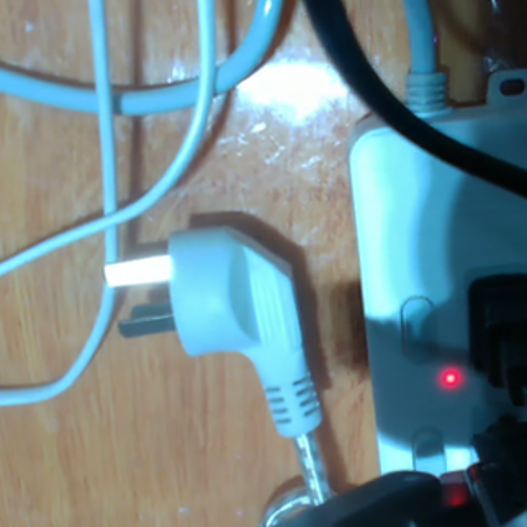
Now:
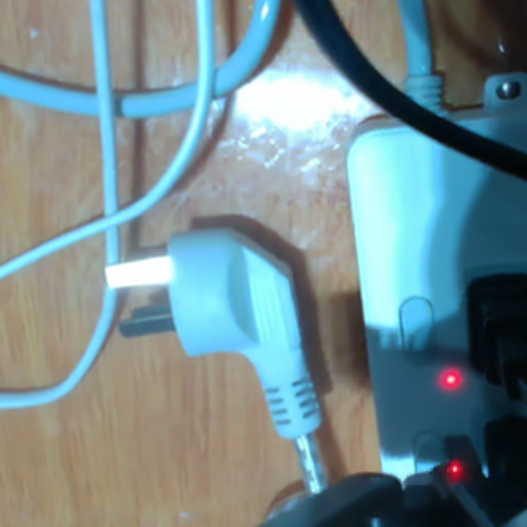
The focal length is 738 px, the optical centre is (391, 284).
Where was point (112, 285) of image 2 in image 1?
[111, 284]
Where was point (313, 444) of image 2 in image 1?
[313, 442]
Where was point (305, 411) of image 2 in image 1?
[305, 410]
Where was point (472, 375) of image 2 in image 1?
[472, 374]
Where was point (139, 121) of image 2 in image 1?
[138, 118]
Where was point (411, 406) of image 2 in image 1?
[412, 405]
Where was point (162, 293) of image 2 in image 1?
[162, 291]
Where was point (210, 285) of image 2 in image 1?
[210, 285]
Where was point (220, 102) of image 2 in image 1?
[220, 99]
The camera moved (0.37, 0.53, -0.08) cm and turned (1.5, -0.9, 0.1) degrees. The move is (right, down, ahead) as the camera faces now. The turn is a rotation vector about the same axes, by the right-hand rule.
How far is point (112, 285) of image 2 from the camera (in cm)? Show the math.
In image 1: (111, 284)
Lens distortion: small
With the camera's turn undone = (111, 284) rotated by (-1.5, 0.9, -0.1) degrees = (124, 304)
Shift in y = 304 - 285 = 19 px
Pixels from centre = 304 - 284 = 20 px
Depth = (focal length · move down - pixels from centre · move ahead) / shift = (738 · 0.53 - 20 · (-0.08)) / 19 = (391.14 - (-1.6)) / 19 = 392.74 / 19 = 20.7 cm
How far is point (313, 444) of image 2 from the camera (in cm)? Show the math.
In image 1: (313, 442)
Lens distortion: small
With the camera's turn undone = (313, 442) rotated by (-1.5, 0.9, -0.1) degrees = (325, 462)
Shift in y = 462 - 444 = 18 px
Pixels from centre = 462 - 284 = 178 px
Depth = (focal length · move down - pixels from centre · move ahead) / shift = (738 · 0.53 - 178 · (-0.08)) / 18 = (391.14 - (-14.24)) / 18 = 405.38 / 18 = 22.5 cm
